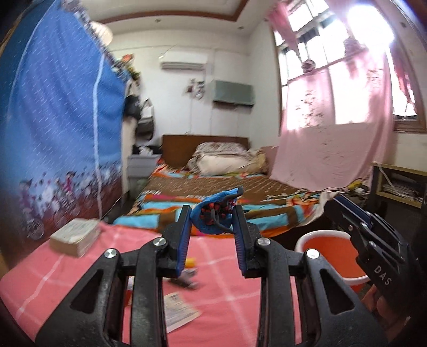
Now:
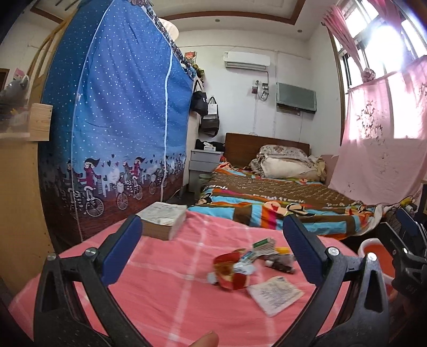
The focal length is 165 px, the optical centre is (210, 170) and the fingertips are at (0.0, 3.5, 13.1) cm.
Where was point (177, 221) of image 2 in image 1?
[86, 238]
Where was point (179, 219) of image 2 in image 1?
[88, 235]
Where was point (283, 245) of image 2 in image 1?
[189, 256]
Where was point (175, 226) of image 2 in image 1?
[83, 244]
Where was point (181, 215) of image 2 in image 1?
[92, 231]
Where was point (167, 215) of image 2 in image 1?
[78, 233]
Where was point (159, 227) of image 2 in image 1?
[67, 246]
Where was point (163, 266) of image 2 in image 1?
[71, 283]
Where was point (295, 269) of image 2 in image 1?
[196, 284]
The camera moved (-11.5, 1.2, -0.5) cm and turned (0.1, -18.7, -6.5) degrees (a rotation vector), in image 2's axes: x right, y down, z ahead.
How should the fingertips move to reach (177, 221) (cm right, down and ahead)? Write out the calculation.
In image 1: (86, 238)
Lens distortion: too large to triangulate
Depth by eye ≈ 33.2 cm
Right of the camera ≈ -7.0 cm
Down from the camera ≈ 10.8 cm
From the fingertips = (right, down, depth) - fingertips = (-7.0, 10.8, 33.2) - (0.0, 3.5, 13.1) = (-7.0, 7.3, 20.1) cm
Between the fingers? no
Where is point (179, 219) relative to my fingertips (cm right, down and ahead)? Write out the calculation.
In image 1: (88, 235)
Lens distortion: too large to triangulate
Depth by eye ≈ 34.6 cm
Right of the camera ≈ -6.9 cm
Down from the camera ≈ 10.7 cm
From the fingertips = (right, down, depth) - fingertips = (-6.9, 10.7, 34.6) - (0.0, 3.5, 13.1) = (-6.9, 7.2, 21.5) cm
Between the fingers? no
